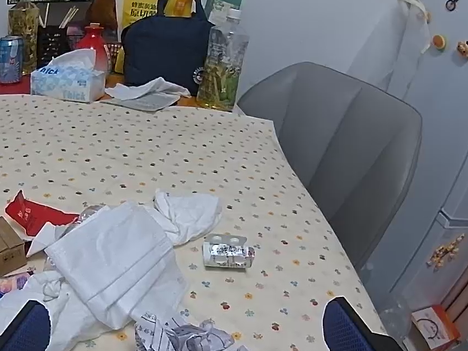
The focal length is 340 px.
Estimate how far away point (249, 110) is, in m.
0.813
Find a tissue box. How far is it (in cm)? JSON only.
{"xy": [69, 80], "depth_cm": 60.1}
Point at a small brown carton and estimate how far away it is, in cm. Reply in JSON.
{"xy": [0, 246], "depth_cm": 25.0}
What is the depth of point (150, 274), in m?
0.254
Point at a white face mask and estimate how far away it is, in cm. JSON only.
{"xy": [119, 265], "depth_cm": 23.7}
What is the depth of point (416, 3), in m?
0.852
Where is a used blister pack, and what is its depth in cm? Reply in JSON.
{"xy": [228, 254], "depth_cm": 30.2}
